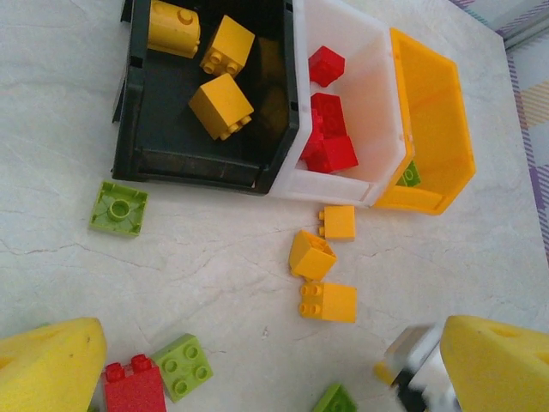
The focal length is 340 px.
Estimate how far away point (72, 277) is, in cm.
22.3
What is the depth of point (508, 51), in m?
0.74
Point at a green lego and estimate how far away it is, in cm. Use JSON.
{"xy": [118, 209], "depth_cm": 23.4}
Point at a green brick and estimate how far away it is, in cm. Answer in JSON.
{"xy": [336, 399], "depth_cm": 30.0}
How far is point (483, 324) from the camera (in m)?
0.08
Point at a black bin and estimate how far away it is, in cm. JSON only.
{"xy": [157, 92], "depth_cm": 27.9}
